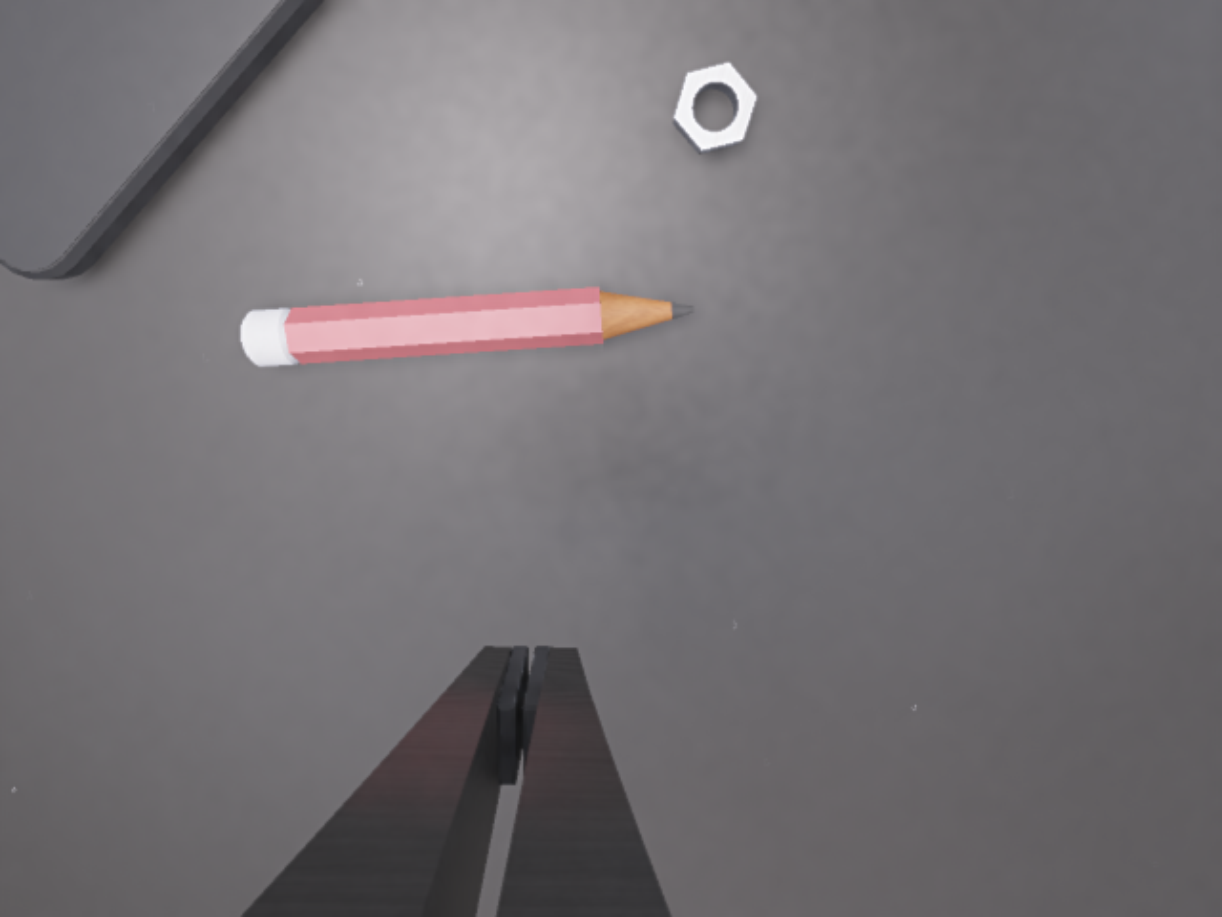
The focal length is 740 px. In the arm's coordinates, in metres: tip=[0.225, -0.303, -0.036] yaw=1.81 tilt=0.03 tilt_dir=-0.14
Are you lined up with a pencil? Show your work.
Pencil: at (447, 325)
Spot straight below the gripper: (564, 525)
Error right in the image ≈ -0.021 m
Error up in the image ≈ 0.043 m
Image right, in the arm's axes = (cos(yaw), sin(yaw)) = (cos(1.81), sin(1.81)) = (-0.237, 0.972)
Image up, in the arm's axes = (-sin(yaw), cos(yaw)) = (-0.972, -0.237)
Move = error right * image right + error up * image up = -0.021 * (-0.237, 0.972) + 0.043 * (-0.972, -0.237) = (-0.037, -0.031) m
New position = tip + move = (0.225, -0.303) + (-0.037, -0.031) = (0.188, -0.334) m
Distance to move = sqrt((-0.037)^2 + (-0.031)^2) = 0.048 m
Lined up (within 0.02 m)? 0.048 >= 0.02, so no
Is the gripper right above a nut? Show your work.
Nut: at (737, 98)
Spot straight below the gripper: (564, 525)
Error right in the image ≈ 0.032 m
Error up in the image ≈ 0.084 m
Image right, in the arm's axes = (cos(yaw), sin(yaw)) = (cos(1.81), sin(1.81)) = (-0.237, 0.972)
Image up, in the arm's axes = (-sin(yaw), cos(yaw)) = (-0.972, -0.237)
Move = error right * image right + error up * image up = 0.032 * (-0.237, 0.972) + 0.084 * (-0.972, -0.237) = (-0.089, 0.011) m
New position = tip + move = (0.225, -0.303) + (-0.089, 0.011) = (0.136, -0.292) m
Distance to move = sqrt((-0.089)^2 + 0.011^2) = 0.090 m
Lined up (within 0.02 m)? 0.090 >= 0.02, so no
